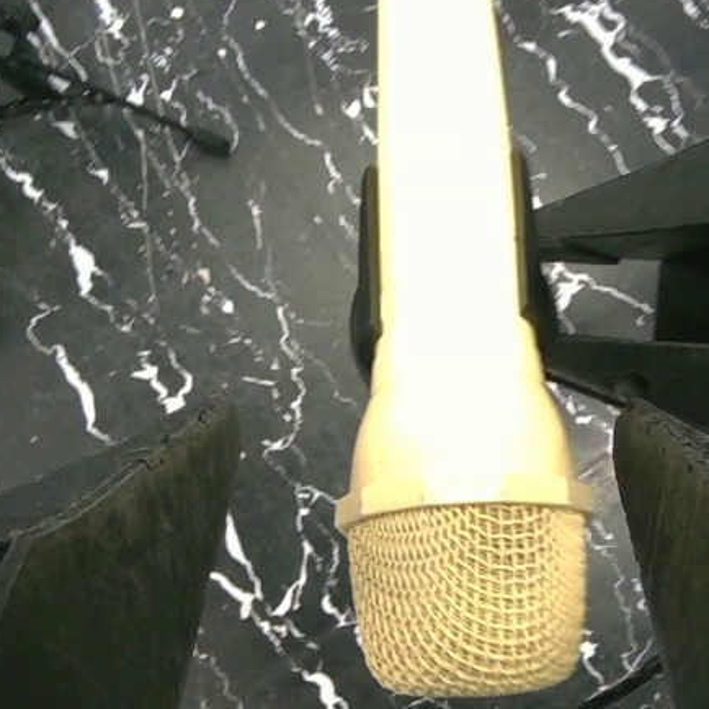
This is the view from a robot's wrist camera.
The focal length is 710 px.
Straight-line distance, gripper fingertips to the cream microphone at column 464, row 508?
3.9 centimeters
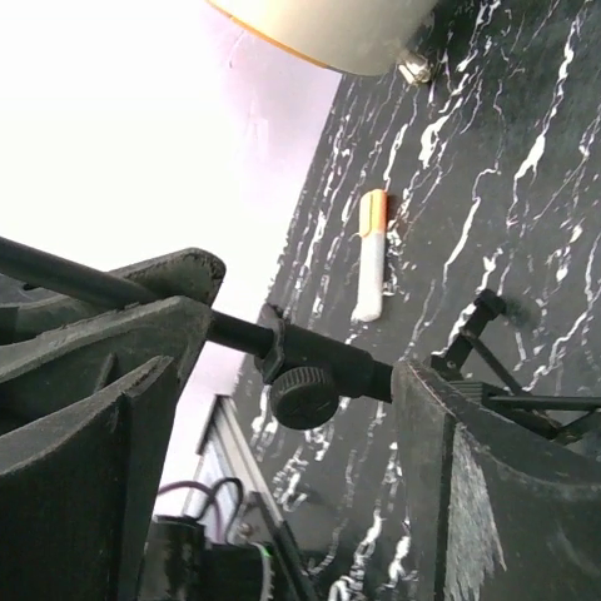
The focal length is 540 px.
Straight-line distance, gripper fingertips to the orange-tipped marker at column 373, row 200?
34.5 centimeters
